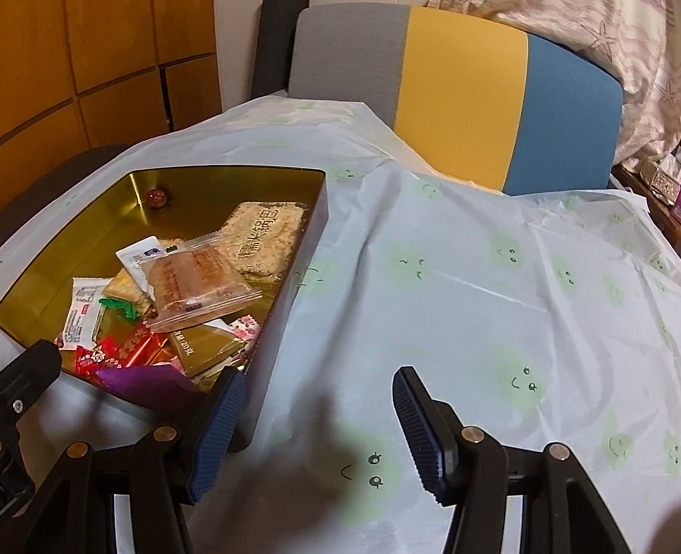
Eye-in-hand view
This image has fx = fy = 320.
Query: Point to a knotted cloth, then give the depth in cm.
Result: Not in the image.
